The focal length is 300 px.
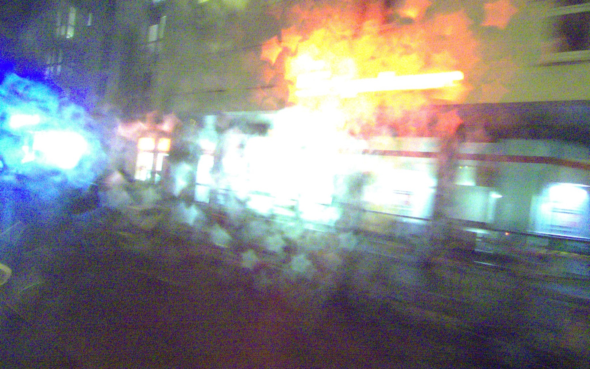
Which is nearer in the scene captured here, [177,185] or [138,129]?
[177,185]

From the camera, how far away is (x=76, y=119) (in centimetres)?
2146

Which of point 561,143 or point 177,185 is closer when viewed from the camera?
point 561,143

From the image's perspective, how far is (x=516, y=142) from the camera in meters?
7.10

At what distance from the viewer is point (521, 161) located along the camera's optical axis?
680 centimetres

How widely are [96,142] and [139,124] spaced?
14.1ft

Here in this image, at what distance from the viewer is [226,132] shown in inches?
448

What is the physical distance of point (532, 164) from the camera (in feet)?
22.6

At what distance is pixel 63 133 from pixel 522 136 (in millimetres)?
27376

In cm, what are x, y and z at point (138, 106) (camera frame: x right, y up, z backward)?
(-845, 444, -1627)

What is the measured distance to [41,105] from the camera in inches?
902

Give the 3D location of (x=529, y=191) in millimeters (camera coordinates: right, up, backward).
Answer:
(5301, 27, -6878)

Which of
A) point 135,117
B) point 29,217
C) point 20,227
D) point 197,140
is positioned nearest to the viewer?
point 20,227

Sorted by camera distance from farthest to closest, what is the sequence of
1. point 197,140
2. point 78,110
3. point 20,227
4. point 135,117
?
1. point 78,110
2. point 135,117
3. point 197,140
4. point 20,227

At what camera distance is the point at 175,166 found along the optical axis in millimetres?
15632

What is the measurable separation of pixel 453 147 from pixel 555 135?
1.94m

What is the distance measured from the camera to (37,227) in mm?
6506

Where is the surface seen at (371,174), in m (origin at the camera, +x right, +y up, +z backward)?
(2.18, 0.52, -8.84)

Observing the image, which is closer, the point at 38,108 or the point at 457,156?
the point at 457,156

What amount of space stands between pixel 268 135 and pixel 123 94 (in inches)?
480

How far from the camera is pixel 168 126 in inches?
618

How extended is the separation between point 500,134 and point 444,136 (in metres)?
1.96

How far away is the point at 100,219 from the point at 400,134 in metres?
7.08
